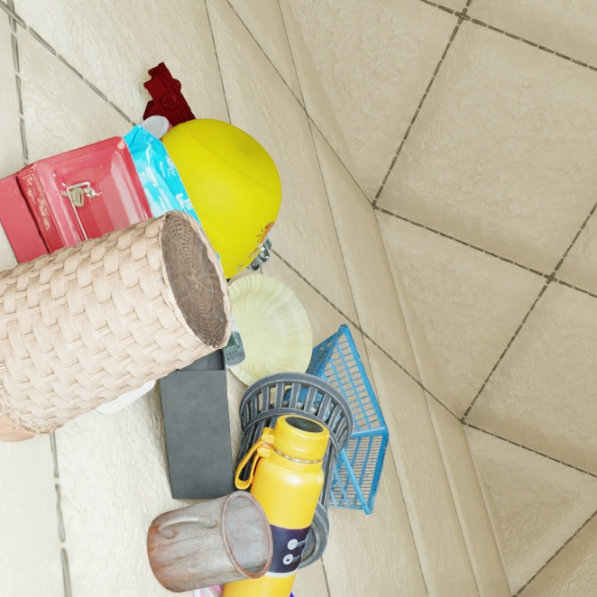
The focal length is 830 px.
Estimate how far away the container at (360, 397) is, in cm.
153.3
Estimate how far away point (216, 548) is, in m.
0.818
